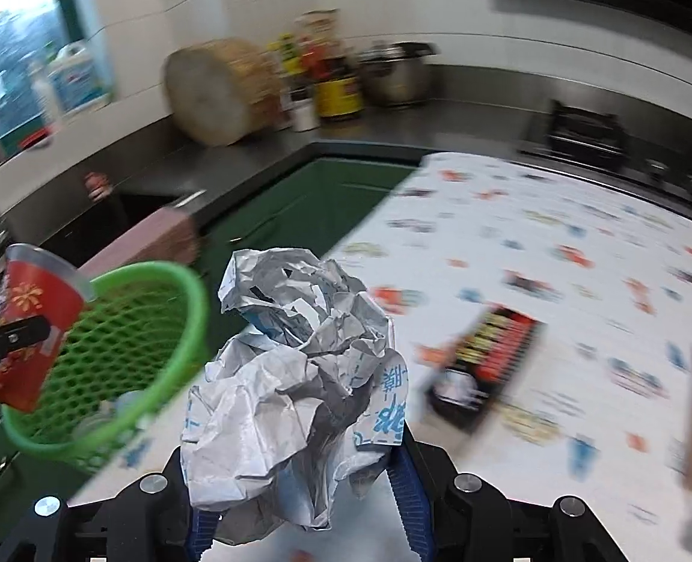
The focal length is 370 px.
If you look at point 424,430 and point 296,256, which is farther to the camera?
point 424,430

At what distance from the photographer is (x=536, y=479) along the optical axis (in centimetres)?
17.8

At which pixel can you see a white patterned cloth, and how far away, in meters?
(579,249), 0.350 meters

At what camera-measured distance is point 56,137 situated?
69.9cm

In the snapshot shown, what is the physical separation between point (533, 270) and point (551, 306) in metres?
0.052

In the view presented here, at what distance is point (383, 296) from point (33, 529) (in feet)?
1.000

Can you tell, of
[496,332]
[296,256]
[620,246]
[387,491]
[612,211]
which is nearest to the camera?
[296,256]

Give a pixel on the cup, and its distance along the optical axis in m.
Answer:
(49, 297), 0.206 m

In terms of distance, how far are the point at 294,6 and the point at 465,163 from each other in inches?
35.08

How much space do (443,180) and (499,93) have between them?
27.89 inches

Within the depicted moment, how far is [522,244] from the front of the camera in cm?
36.7

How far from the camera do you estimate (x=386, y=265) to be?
0.362m

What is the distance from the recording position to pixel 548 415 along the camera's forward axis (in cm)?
21.1

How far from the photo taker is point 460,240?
38.4 centimetres

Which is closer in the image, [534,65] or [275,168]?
[275,168]

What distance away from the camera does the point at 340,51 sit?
856mm

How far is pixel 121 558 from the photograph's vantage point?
4.1 cm

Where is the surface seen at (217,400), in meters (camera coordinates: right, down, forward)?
(-0.033, 0.031, 0.088)

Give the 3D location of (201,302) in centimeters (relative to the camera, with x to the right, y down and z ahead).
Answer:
(-13.6, 1.9, 33.2)
